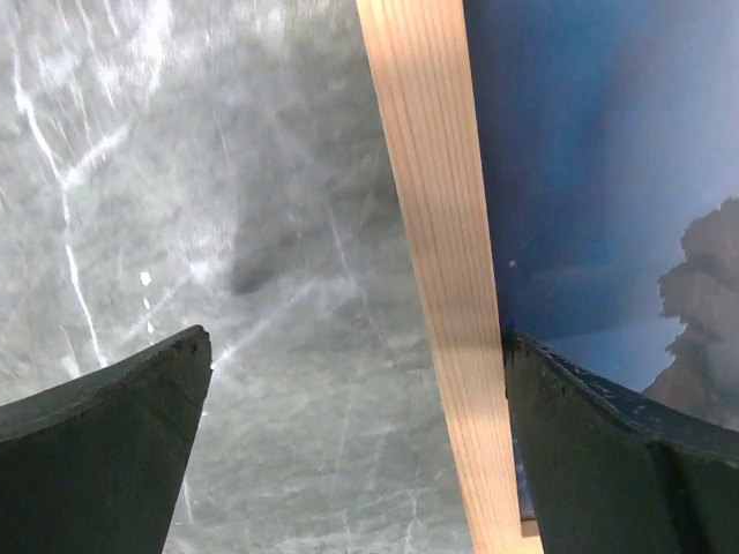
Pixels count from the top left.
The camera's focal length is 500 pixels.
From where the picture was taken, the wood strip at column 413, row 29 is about 10 centimetres away.
